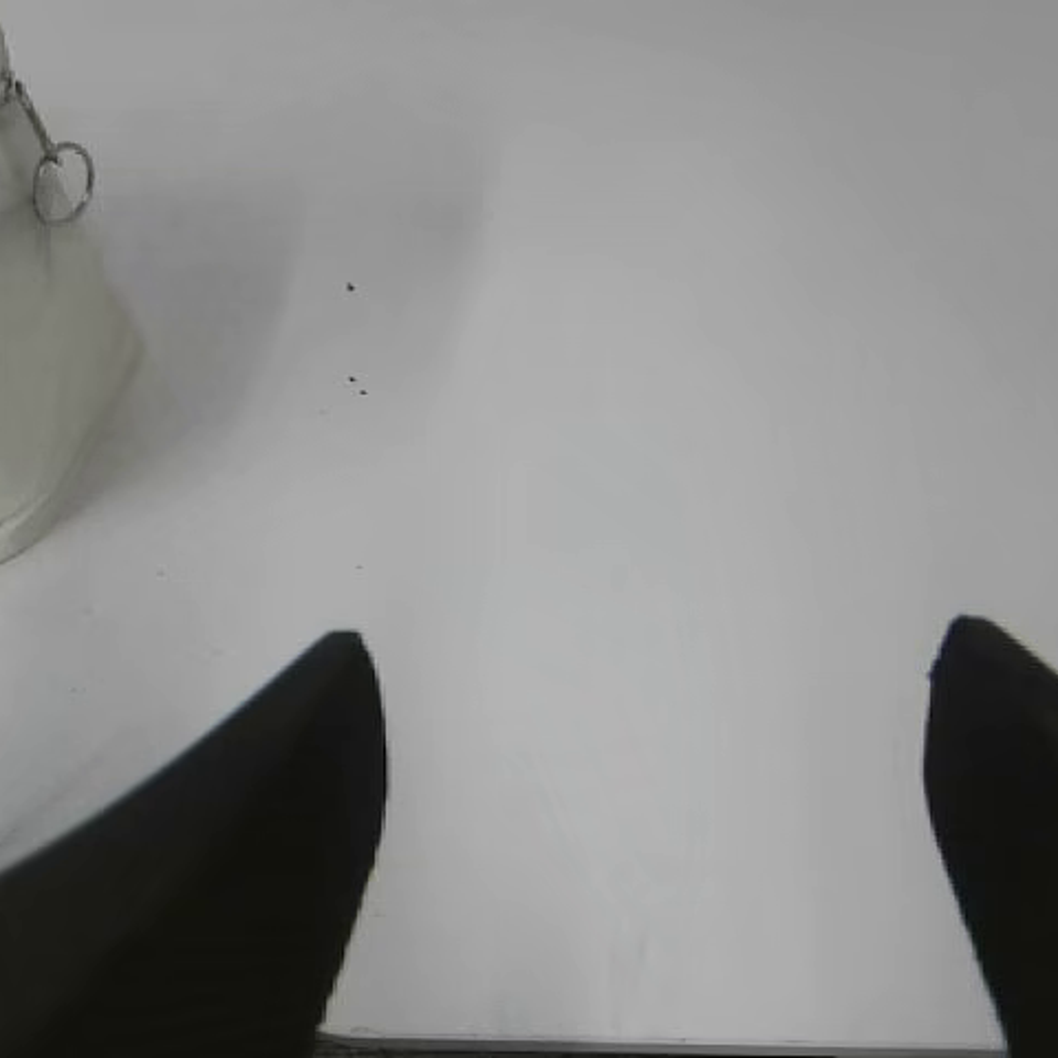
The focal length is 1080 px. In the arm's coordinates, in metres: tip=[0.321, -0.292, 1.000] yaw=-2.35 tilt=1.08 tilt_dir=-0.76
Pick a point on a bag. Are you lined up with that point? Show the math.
Bag: at (18, 355)
Where the gripper would land if it went straight down: below the image
Offset right in the image ≈ -0.209 m
Offset up in the image ≈ 0.199 m
Image right, in the arm's axes = (cos(yaw), sin(yaw)) = (cos(-2.35), sin(-2.35)) = (-0.703, -0.711)
Image up, in the arm's axes = (-sin(yaw), cos(yaw)) = (0.711, -0.703)
Move = offset right · image right + offset up · image up = -0.209 · (-0.703, -0.711) + 0.199 · (0.711, -0.703) = (0.288, 0.009) m
New position = tip + move = (0.321, -0.292) + (0.288, 0.009) = (0.609, -0.283) m
Distance to move = √(0.288² + 0.009²) = 0.288 m
Lined up (within 0.02 m)? 0.288 ≥ 0.02, so no
